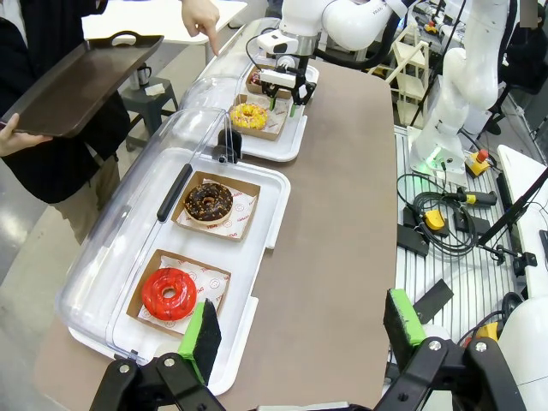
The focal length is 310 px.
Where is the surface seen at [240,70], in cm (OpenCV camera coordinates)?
(-7.0, -29.5, 61.8)

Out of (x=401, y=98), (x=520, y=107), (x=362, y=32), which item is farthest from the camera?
(x=520, y=107)

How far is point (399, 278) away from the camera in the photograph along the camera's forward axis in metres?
0.733

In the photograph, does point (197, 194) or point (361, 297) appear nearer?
point (361, 297)

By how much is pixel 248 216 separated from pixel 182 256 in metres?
0.153

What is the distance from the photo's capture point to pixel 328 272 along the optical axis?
56.5cm

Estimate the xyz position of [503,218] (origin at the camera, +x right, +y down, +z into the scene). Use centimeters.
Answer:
(57.6, 2.5, 62.2)

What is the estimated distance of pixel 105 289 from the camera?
0.337 meters

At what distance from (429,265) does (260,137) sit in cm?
55.9

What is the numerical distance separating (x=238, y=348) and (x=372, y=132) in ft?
2.158

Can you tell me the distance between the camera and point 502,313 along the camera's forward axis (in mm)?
646

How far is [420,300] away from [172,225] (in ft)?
1.982

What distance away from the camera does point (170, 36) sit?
1.092m

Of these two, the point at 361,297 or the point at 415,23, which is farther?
the point at 415,23

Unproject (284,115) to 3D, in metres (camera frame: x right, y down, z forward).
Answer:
(0.031, -0.247, 0.796)

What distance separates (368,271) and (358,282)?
0.034 m

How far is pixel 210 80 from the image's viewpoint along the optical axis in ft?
1.959

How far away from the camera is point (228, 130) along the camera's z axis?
613mm

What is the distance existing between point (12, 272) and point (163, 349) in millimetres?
1581

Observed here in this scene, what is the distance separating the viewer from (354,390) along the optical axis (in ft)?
1.453

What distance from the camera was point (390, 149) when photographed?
782 millimetres

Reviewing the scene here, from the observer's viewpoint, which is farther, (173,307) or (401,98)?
(401,98)

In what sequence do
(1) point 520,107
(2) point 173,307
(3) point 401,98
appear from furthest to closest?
(1) point 520,107
(3) point 401,98
(2) point 173,307
